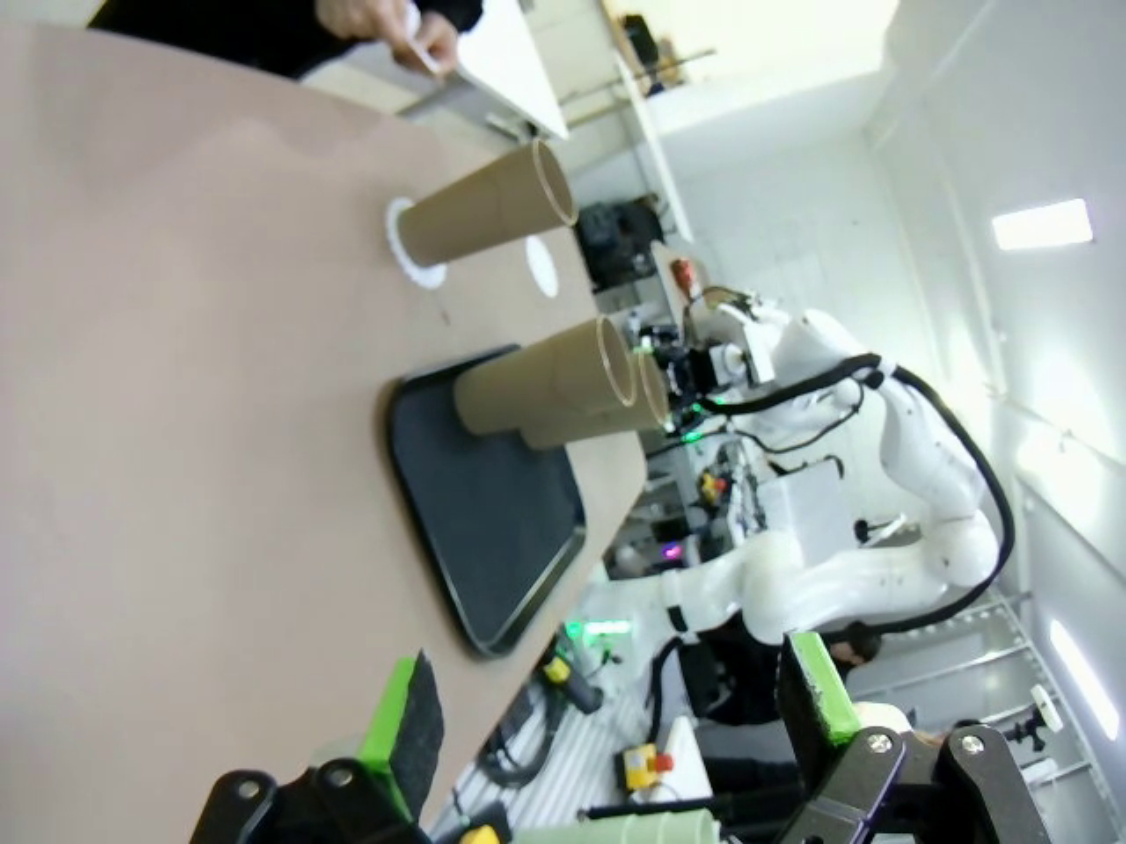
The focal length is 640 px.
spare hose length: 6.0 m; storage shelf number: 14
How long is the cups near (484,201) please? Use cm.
17.0 cm
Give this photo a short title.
Robot arm beside a work table
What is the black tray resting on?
The black tray is resting on the tan table.
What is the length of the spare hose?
The spare hose is 6.0 m long.
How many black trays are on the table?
One
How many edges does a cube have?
12 edges
